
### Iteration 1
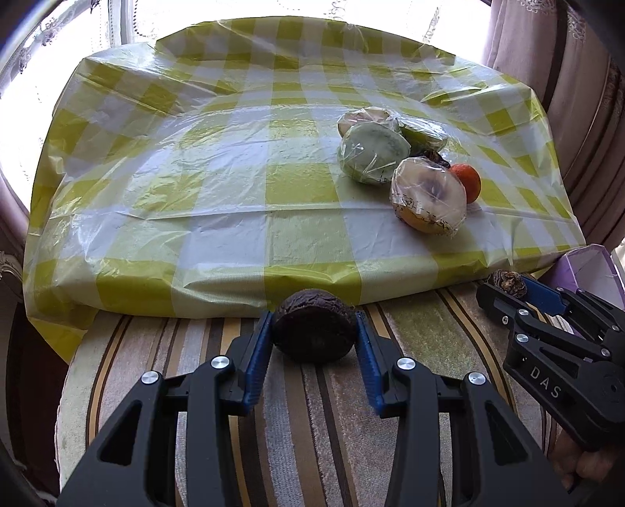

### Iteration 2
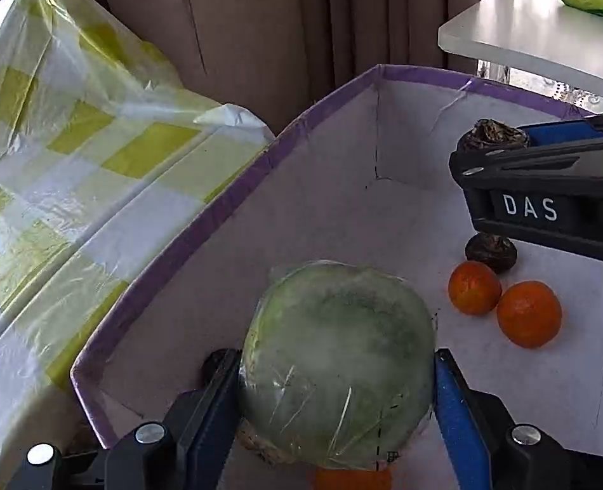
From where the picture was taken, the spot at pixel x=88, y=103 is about 30.4 centimeters away.
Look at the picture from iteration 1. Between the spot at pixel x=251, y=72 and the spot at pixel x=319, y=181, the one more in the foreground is the spot at pixel x=319, y=181.
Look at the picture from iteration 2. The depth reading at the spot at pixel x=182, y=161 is 22.9 centimeters.
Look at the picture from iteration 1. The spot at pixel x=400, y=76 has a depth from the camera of 43.7 centimeters.
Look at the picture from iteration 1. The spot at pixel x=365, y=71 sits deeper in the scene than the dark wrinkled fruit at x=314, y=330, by 33.4 centimeters.
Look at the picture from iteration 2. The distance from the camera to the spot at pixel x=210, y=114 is 26.7 centimeters.
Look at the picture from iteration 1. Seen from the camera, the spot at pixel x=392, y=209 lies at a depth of 18.2 centimeters.
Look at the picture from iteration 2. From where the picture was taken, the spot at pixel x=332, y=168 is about 28.4 centimeters away.
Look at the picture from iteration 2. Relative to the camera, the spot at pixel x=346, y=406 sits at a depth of 9.8 centimeters.
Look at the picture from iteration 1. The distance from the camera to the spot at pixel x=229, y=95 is 35.1 centimeters.
